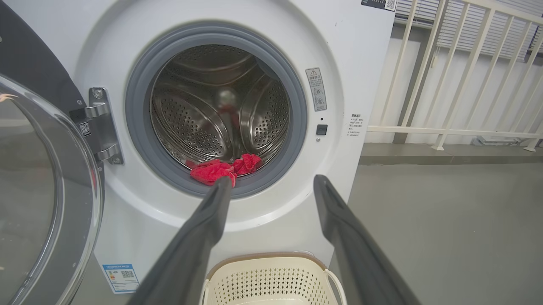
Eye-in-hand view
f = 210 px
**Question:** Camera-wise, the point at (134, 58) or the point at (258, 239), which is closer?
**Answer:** the point at (134, 58)

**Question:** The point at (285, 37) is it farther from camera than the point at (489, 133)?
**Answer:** nope

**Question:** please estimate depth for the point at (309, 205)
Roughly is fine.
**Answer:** roughly 477 mm

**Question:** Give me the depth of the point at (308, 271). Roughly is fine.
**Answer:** roughly 514 mm

